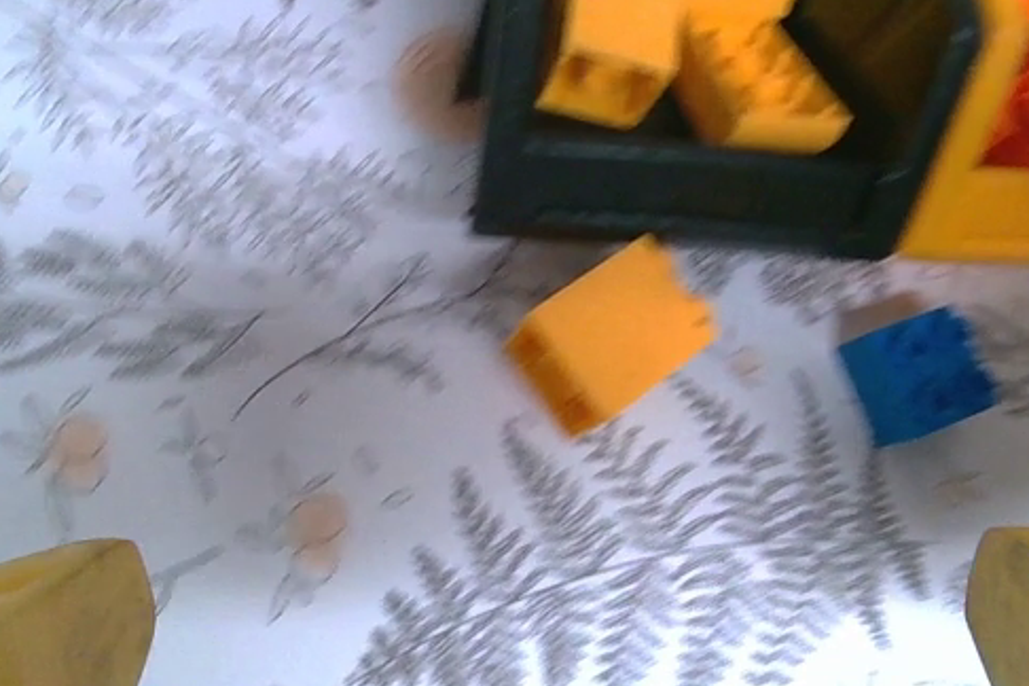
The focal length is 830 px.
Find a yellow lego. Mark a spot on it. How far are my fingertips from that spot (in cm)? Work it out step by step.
Where the fingertips would meet: pixel (558, 572), depth ≈ 9.4 cm
Yellow lego: pixel (623, 327), depth ≈ 20.0 cm
Ahead = object depth − fingertip depth = 20.0 − 9.4 = 10.6 cm
Right of the fingertips ≈ 1.8 cm
Down from the fingertips ≈ -2.1 cm
Total distance = √(ahead² + right² + down²) = √(10.6² + 1.8² + (-2.1)²) = 11.0 cm
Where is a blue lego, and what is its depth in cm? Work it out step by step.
Location: (913, 369)
Opposite edges: (859, 399), (975, 352)
Apparent size = √((975 − 859)² + (399 − 352)²) = 125 px
True size ≈ 3.5 cm
Distance = focal length × true size ÷ apparent size = 830 × 3.5 ÷ 125 = 23.2 cm
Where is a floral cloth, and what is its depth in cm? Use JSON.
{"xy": [185, 310], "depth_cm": 20.6}
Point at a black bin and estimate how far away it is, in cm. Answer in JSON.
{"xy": [881, 20], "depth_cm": 22.5}
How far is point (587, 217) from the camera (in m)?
0.21
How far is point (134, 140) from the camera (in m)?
0.22
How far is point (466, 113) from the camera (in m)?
0.24
